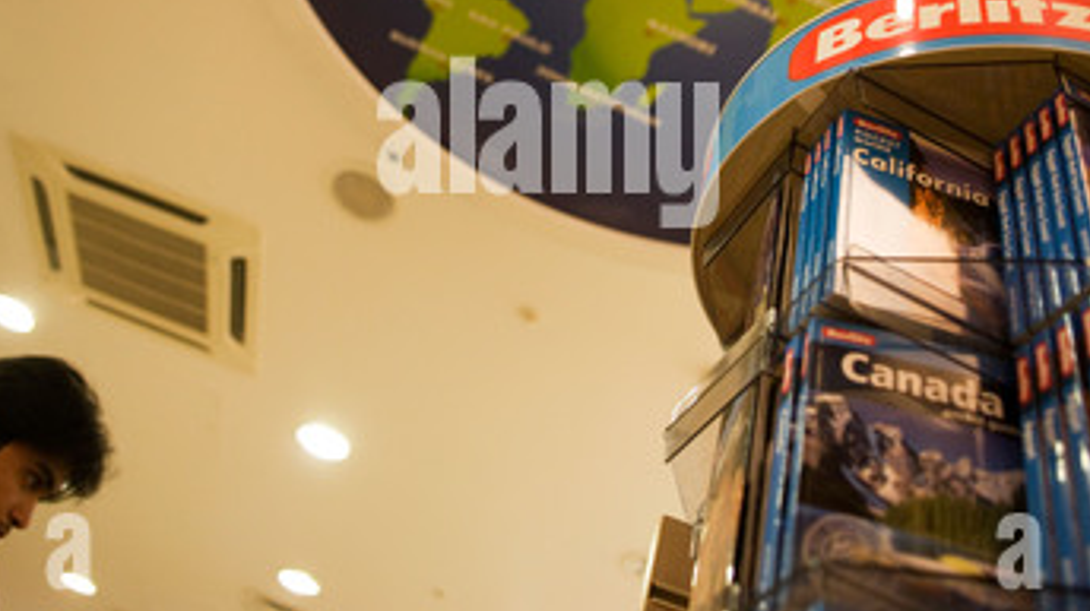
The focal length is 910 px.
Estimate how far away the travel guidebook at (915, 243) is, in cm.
119.2
